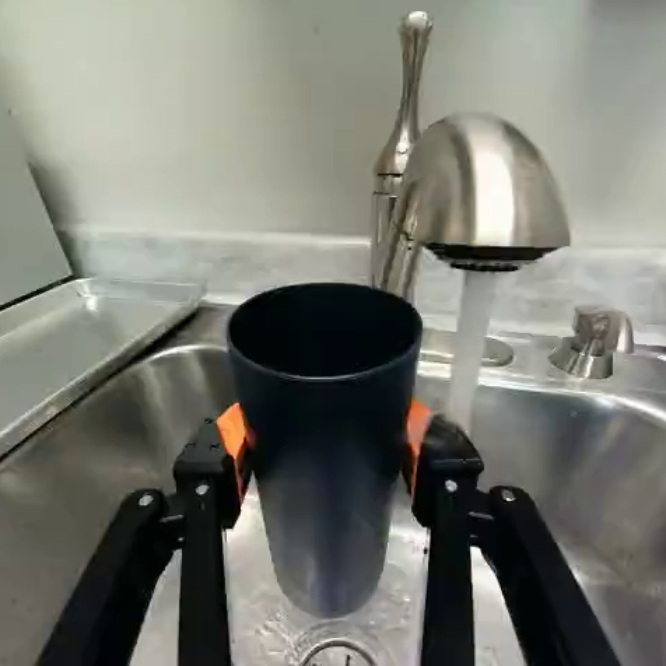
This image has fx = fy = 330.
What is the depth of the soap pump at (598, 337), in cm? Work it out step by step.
Real size ≈ 6.8 cm
Edge pixels: (577, 376), (615, 309)
Size in pixels = √((615 − 577)² + (376 − 309)²) = 77 px
Distance = focal length × real size / size in pixels = 330 × 6.8 / 77 = 29.1 cm
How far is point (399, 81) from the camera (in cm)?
34.5
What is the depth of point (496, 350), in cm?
35.3
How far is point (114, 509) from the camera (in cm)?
35.2
